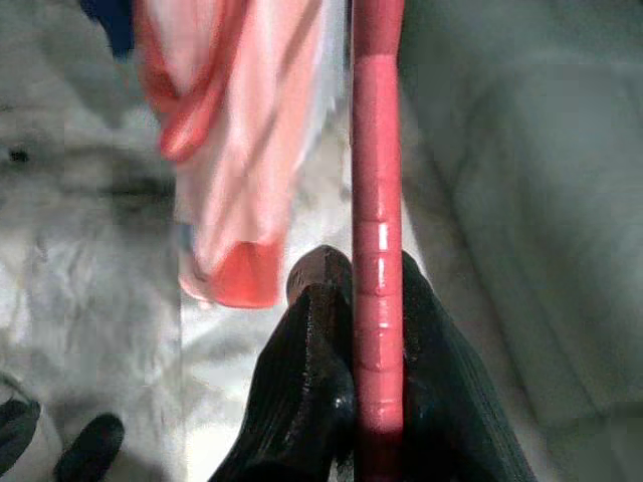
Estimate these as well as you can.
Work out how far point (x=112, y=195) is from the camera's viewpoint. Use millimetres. Approximately 924 mm.
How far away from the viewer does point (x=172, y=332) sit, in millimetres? I'd estimate 774 mm.
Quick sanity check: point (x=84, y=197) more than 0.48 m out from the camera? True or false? True
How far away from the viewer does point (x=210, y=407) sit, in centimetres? Its depth is about 71.2 cm.
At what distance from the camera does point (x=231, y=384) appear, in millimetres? That's 736 mm.
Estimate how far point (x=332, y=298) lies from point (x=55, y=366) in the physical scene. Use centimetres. It comes to 83.1 cm.
